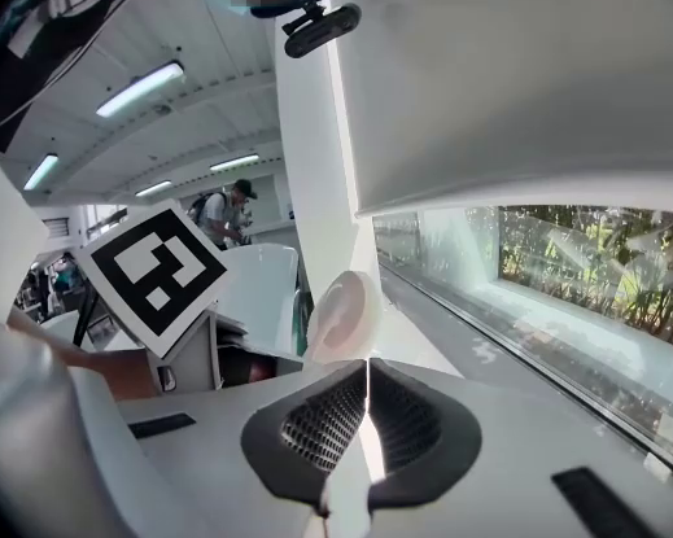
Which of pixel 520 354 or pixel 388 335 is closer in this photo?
pixel 520 354

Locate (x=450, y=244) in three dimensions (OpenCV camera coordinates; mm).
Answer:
(419, -89, 638)

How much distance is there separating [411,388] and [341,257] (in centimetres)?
48.0

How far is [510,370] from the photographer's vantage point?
0.215 metres

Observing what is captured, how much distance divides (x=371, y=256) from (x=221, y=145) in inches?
200.30

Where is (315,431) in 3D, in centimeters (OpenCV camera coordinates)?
(-1.0, 6.6, 6.7)

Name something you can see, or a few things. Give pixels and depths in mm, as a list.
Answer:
- disc (340,311): 228 mm

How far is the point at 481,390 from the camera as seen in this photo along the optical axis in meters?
0.057

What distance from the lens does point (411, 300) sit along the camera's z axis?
549mm

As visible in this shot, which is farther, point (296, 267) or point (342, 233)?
point (296, 267)

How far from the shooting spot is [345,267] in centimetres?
55.0

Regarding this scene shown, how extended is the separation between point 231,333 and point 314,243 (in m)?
0.433

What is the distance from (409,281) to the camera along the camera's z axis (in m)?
0.695

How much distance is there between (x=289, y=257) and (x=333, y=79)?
0.725 meters

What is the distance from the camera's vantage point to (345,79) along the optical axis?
0.366m

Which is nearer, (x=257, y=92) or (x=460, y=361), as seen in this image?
(x=460, y=361)

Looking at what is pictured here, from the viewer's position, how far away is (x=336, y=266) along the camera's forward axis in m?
0.547

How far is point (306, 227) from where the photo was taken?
51.0cm
